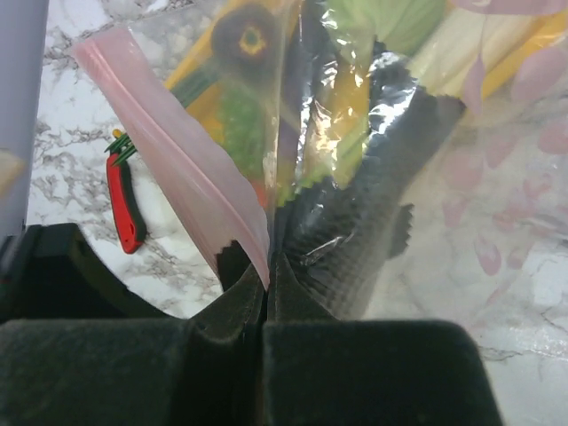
### Estimate depth: the surface at x=474, y=236.
31.9 cm

### I'd like to know which is nearer the camera: the surface at x=280, y=305 or the surface at x=128, y=160.
the surface at x=280, y=305

### Measured from the camera, is the surface at x=43, y=295 farther than the surface at x=439, y=291?
no

### Depth to the surface at x=3, y=211, please.
61.5 cm

### What depth does the camera see the surface at x=180, y=258 at?
45.9 cm

